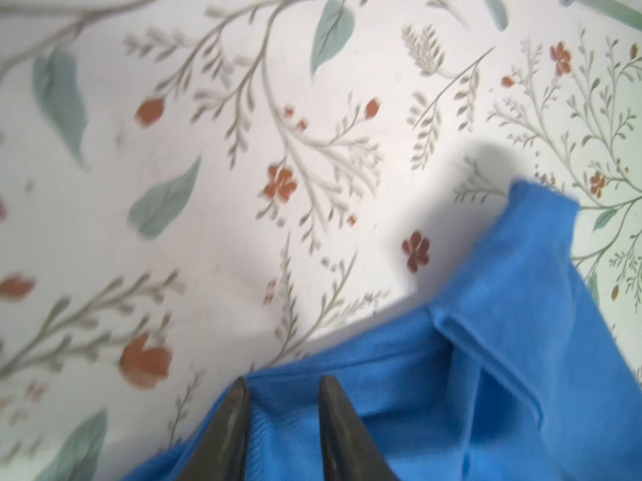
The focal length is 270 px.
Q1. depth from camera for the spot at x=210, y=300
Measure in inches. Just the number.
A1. 3.6

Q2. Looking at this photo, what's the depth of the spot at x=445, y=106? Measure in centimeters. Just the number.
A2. 13.7

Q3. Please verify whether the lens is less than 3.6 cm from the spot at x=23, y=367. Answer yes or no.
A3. no

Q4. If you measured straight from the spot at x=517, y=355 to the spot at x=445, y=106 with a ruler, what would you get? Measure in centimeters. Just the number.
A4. 11.2

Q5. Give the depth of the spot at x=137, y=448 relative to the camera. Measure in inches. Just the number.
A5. 3.3

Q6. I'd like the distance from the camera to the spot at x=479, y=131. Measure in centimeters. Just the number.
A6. 14.6

